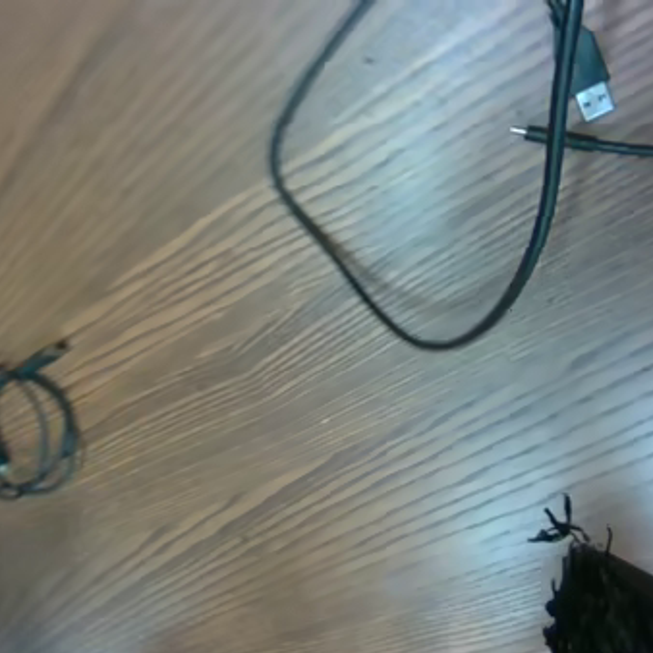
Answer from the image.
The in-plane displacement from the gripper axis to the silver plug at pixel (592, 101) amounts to 14 centimeters right and 6 centimeters up.
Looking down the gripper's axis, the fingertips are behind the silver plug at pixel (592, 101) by 22 centimeters.
